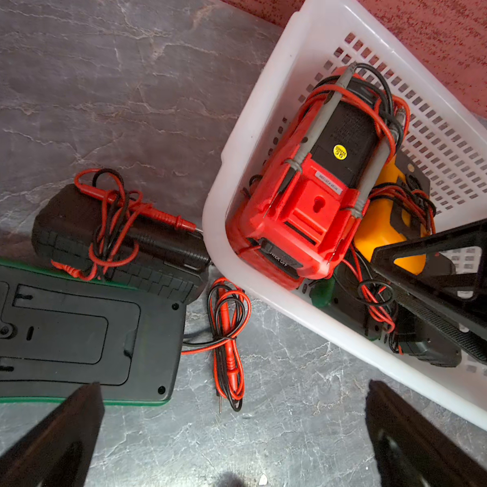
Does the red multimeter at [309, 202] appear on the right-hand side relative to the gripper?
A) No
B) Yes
B)
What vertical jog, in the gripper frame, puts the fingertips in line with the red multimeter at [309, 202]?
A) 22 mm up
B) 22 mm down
A)
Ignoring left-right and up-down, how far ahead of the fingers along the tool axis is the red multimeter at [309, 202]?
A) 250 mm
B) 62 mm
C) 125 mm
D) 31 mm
C)
